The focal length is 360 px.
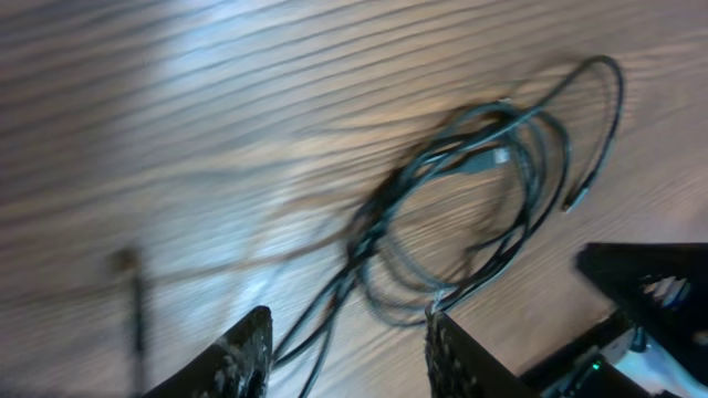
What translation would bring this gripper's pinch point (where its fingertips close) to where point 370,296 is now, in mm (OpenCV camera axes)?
(12, 37, 165)

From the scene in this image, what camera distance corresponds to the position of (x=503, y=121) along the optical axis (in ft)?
0.816

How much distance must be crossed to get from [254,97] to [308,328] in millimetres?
157

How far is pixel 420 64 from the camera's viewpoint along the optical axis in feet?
0.664

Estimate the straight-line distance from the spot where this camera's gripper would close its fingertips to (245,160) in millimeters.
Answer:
112

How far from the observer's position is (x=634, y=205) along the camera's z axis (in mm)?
407

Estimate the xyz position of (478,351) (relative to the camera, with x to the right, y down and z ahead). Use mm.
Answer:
(24, 30, 70)

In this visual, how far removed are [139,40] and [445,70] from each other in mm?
156

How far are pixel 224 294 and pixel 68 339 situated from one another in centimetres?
7.3

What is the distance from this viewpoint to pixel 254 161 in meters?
0.180

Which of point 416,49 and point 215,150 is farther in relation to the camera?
point 416,49

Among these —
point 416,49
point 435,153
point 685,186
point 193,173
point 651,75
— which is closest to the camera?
point 193,173

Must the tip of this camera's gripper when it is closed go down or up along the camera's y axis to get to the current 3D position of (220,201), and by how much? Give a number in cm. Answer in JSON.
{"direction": "up", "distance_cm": 3.3}

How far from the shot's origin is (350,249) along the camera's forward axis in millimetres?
233

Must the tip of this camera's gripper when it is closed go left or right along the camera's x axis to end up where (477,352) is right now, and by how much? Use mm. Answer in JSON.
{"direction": "right", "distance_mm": 25}

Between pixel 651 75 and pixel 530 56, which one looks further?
pixel 651 75

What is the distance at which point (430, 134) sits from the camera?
0.226 meters

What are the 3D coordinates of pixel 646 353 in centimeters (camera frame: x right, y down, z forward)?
(42.9, 22.6, 52.3)

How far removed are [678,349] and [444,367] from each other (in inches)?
7.33

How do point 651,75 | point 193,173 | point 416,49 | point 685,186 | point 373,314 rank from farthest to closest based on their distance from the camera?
point 685,186
point 651,75
point 373,314
point 416,49
point 193,173

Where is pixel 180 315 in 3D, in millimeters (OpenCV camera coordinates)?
(-95, 63, 195)

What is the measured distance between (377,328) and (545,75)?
0.224 m

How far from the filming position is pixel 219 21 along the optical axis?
5.85 inches

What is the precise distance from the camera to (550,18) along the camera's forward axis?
0.233 m

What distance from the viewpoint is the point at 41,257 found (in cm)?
15.3

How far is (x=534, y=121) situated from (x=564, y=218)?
0.129m

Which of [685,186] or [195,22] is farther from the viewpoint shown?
[685,186]
